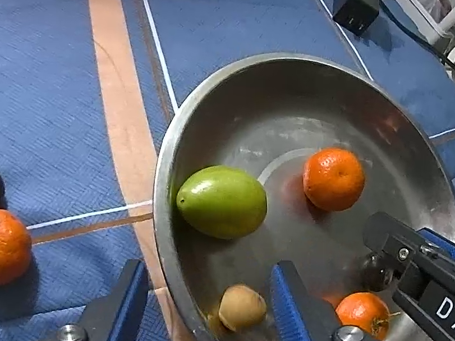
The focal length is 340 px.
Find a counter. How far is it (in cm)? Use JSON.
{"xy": [32, 91], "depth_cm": 19.3}
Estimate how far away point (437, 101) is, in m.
0.326
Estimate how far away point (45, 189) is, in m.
0.173
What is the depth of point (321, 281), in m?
0.198
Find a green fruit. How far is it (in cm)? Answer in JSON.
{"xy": [221, 201], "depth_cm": 16.0}
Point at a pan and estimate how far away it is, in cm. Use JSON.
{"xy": [312, 69], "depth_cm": 23.0}
